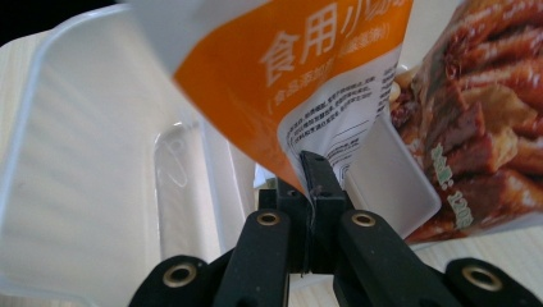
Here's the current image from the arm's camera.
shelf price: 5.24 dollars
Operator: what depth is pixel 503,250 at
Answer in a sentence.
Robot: The camera is separated from pixel 503,250 by 0.153 m.
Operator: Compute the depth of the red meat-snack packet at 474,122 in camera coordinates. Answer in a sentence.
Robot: The distance from the camera to the red meat-snack packet at 474,122 is 0.114 m.
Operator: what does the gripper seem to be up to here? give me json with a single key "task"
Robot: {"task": "holding an orange and white packet over pale plastic containers, maybe to put it in or take it out"}
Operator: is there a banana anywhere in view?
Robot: no, there's no banana in view.
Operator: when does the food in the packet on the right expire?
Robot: i can't tell its expiry date from this photo.
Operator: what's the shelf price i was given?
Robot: the shelf price is 5.24 dollars.
